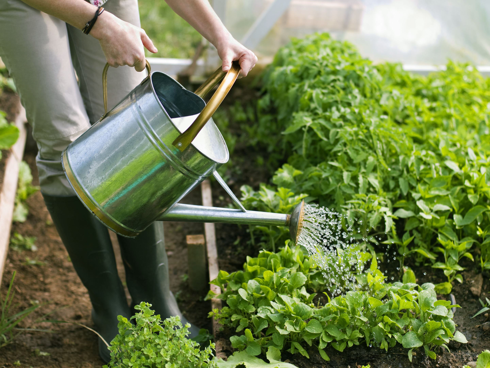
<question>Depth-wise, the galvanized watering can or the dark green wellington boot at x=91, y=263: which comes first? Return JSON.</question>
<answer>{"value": "galvanized watering can"}</answer>
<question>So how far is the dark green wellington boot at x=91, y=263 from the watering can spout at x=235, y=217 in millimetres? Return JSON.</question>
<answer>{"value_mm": 366}</answer>
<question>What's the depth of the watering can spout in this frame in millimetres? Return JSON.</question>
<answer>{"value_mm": 1192}</answer>
